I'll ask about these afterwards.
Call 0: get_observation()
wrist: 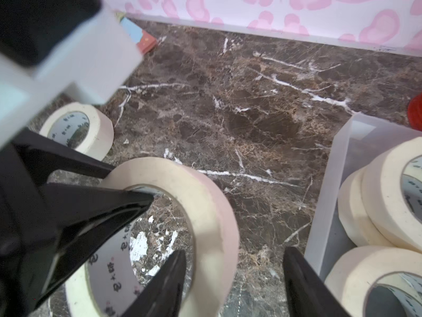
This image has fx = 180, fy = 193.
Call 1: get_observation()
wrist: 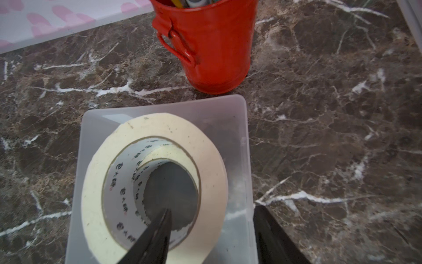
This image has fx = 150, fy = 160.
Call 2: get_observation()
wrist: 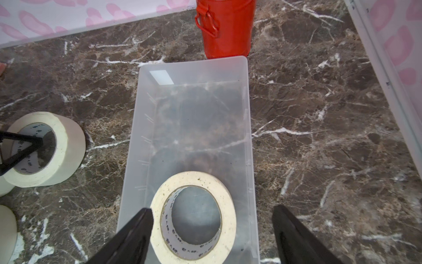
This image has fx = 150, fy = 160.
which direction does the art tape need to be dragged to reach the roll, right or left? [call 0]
Left.
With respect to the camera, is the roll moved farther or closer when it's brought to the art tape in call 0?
Closer.
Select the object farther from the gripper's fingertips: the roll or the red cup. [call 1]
The red cup.
